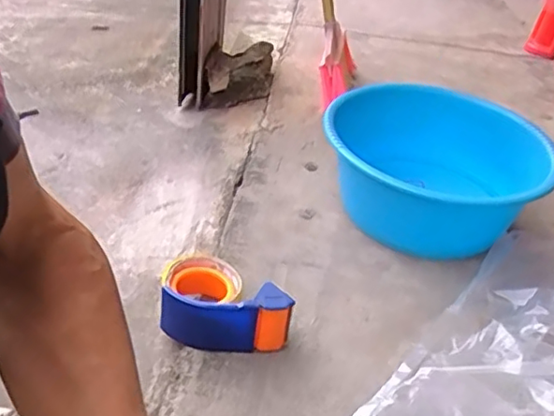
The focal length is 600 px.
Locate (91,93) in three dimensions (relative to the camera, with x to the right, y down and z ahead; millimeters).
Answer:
(-363, -225, 1184)

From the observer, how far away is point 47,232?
0.367 meters

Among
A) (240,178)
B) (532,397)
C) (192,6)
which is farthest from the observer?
(192,6)

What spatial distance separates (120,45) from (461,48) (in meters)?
0.844

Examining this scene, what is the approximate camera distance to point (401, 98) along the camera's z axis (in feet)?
3.127

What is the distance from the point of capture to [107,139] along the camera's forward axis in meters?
1.015

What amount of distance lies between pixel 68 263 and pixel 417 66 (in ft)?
3.821

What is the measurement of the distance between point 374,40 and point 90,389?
1312 millimetres

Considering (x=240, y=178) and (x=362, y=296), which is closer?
(x=362, y=296)

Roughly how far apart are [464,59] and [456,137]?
60.7cm

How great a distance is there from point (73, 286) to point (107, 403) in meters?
0.073

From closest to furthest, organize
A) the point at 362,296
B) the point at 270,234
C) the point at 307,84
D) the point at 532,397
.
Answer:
the point at 532,397, the point at 362,296, the point at 270,234, the point at 307,84

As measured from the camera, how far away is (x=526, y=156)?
851 millimetres

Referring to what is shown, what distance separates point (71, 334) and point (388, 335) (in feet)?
1.349

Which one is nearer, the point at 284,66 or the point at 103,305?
the point at 103,305

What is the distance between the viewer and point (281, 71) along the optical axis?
4.211 ft

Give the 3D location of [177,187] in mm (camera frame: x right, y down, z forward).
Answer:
(-149, -30, 901)

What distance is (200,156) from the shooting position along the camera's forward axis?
987 millimetres

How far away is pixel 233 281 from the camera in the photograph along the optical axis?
65.4cm

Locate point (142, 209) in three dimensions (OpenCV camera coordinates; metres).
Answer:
(-0.189, 0.002, 0.848)

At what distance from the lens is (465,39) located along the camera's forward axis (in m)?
1.563

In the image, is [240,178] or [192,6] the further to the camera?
[192,6]

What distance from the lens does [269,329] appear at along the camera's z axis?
2.031 feet
